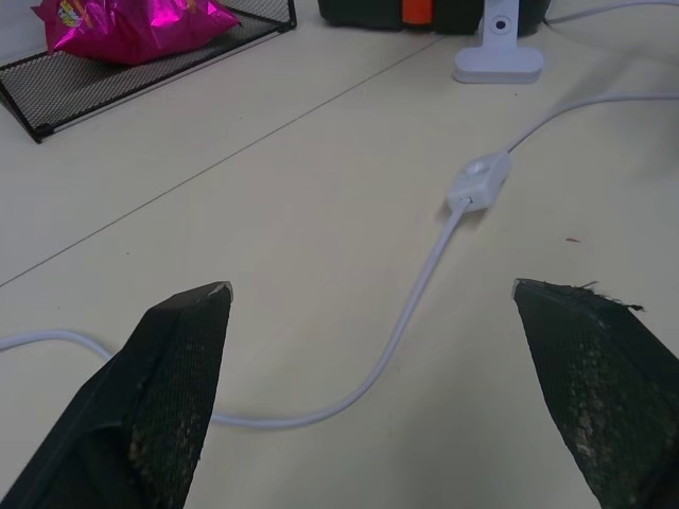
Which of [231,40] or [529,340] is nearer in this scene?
[529,340]

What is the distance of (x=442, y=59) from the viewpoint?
39.4 cm

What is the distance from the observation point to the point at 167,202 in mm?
293

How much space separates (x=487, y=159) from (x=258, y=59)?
0.301 m

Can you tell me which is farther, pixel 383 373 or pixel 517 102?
pixel 517 102

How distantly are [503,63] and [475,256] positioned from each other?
20.7 centimetres

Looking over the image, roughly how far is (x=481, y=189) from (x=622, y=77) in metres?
0.221

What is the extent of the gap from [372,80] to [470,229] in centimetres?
20.7

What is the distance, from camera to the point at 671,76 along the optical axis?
32.8 cm

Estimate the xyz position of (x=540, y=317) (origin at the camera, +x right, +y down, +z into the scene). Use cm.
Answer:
(4.4, 1.3, 9.1)

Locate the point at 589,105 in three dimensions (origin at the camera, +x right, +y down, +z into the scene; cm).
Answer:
(19.0, -11.5, 31.4)

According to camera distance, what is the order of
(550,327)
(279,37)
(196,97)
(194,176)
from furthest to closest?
(279,37)
(196,97)
(194,176)
(550,327)

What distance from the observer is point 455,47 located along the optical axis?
0.408 metres

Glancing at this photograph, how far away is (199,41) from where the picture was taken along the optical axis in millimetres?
449

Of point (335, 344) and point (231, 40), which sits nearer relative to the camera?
point (335, 344)

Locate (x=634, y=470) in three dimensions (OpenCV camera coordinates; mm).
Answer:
(45, 33, 63)

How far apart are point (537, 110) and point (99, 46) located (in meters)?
0.419

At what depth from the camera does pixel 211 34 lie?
448 millimetres

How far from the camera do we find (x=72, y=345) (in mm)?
216

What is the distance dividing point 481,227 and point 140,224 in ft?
0.718

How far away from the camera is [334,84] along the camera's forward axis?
0.381 m

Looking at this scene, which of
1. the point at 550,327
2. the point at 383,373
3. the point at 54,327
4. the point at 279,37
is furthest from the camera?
the point at 279,37

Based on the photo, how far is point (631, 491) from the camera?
64 mm
